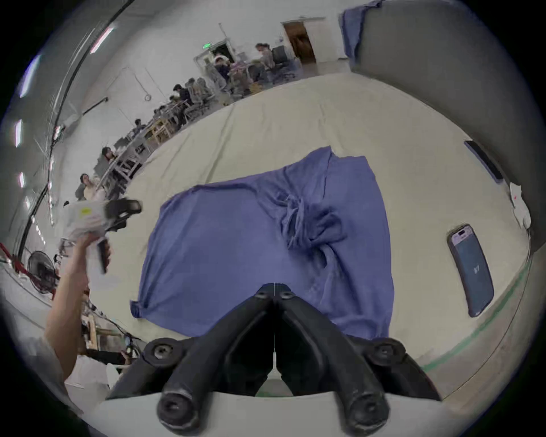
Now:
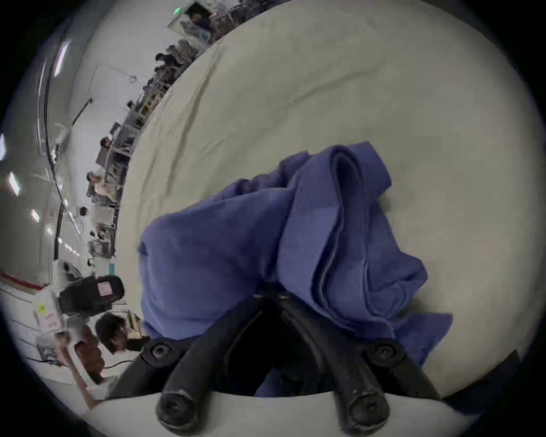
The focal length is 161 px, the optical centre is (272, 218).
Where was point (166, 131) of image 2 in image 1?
[177, 193]
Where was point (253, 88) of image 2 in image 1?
[241, 204]
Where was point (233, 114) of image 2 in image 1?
[228, 216]
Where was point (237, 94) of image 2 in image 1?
[232, 203]
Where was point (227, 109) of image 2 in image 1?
[225, 211]
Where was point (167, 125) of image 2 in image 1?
[177, 186]
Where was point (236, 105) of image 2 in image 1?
[230, 211]
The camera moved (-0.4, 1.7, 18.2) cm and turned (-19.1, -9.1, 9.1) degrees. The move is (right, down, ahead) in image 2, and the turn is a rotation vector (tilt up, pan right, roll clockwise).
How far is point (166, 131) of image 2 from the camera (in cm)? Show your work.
Same point in image 1: (177, 193)
Lens distortion: too large to triangulate
Depth by eye ~ 32.2 cm
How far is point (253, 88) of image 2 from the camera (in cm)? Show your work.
Same point in image 1: (241, 204)
Lens distortion: too large to triangulate
Depth by eye ~ 15.7 cm
